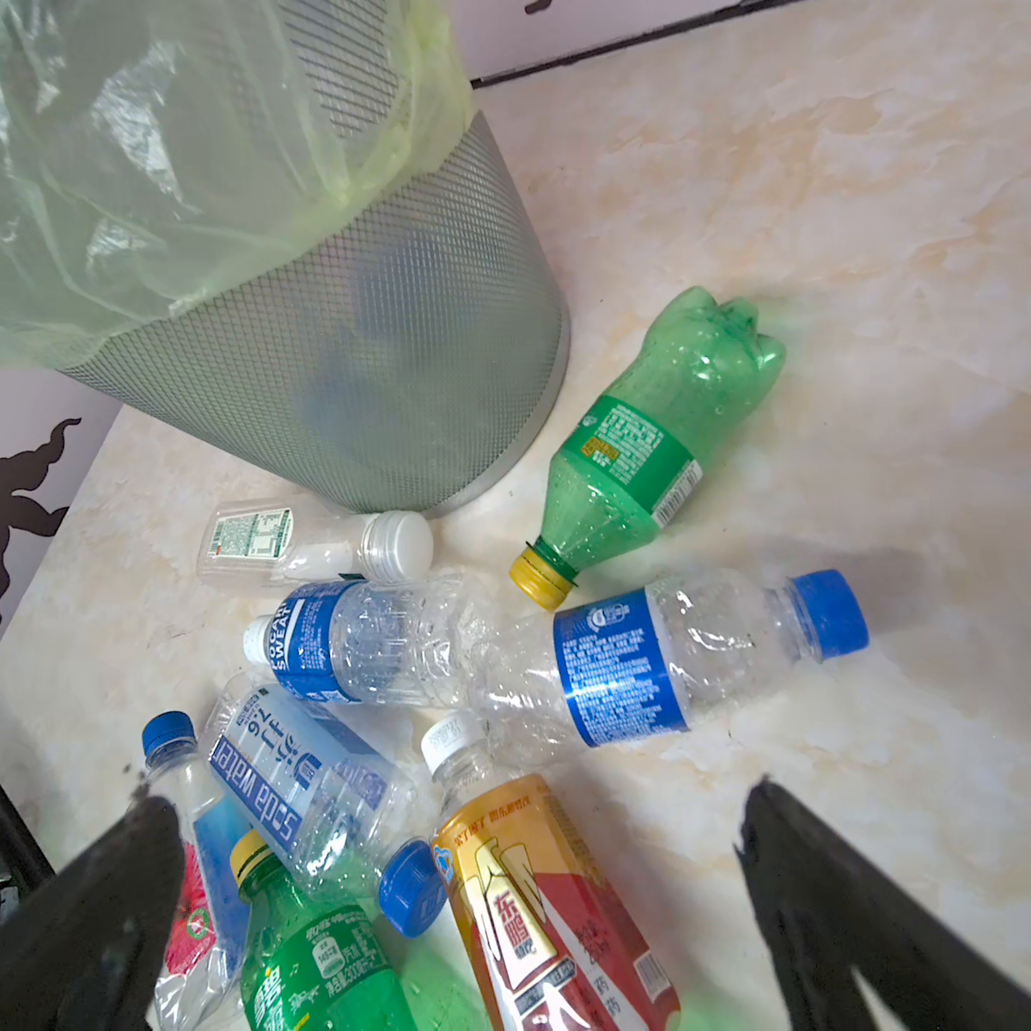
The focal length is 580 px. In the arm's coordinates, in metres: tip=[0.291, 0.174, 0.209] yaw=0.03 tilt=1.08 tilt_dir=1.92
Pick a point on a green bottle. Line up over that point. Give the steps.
Green bottle: at (658, 423)
Going straight down, the gripper lands at: (690, 833)
Gap right in the picture ≈ 0.027 m (measured in the arm's xy plane; from this camera angle, the point appears left of the landing spot)
Gap up in the picture ≈ 0.147 m
Picture right, in the arm's axes = (cos(yaw), sin(yaw)) = (cos(0.03), sin(0.03)) = (1.000, 0.030)
Picture up, in the arm's axes = (-sin(yaw), cos(yaw)) = (-0.030, 1.000)
Move = gap right × picture right + gap up × picture up = 0.027 × (1.000, 0.030) + 0.147 × (-0.030, 1.000) = (0.023, 0.148) m
Target = tip + move = (0.291, 0.174) + (0.023, 0.148) = (0.314, 0.322) m
Distance to move = √(0.023² + 0.148²) = 0.150 m
Lined up before the move (within 0.02 m)? 0.150 ≥ 0.02, so no
